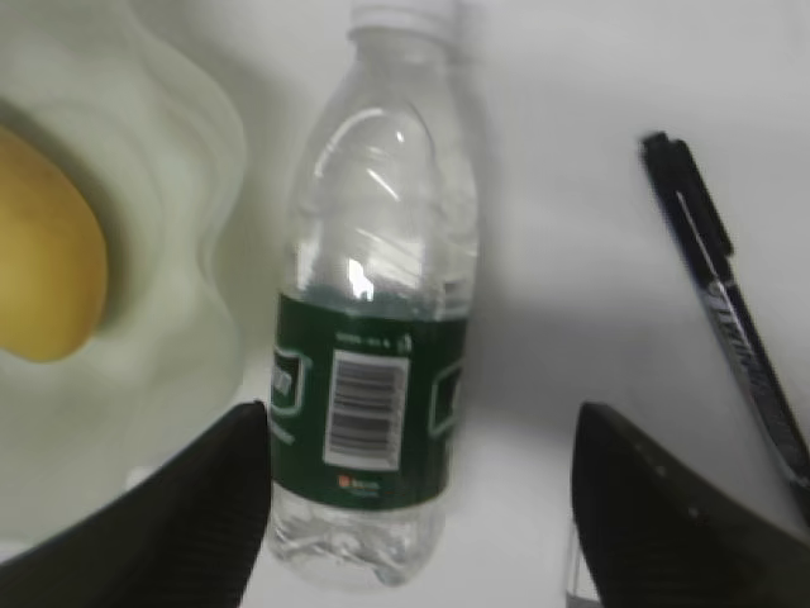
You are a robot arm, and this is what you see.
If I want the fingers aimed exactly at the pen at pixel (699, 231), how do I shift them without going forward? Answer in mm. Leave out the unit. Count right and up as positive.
[87, 21]
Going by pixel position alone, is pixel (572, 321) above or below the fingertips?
above
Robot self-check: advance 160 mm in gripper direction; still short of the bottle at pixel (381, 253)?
no
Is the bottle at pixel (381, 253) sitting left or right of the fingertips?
left
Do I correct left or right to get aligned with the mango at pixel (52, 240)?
left
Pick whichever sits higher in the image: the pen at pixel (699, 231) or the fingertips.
the pen at pixel (699, 231)
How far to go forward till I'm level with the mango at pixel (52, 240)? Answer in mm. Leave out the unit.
105
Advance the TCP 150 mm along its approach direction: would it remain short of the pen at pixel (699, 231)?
no
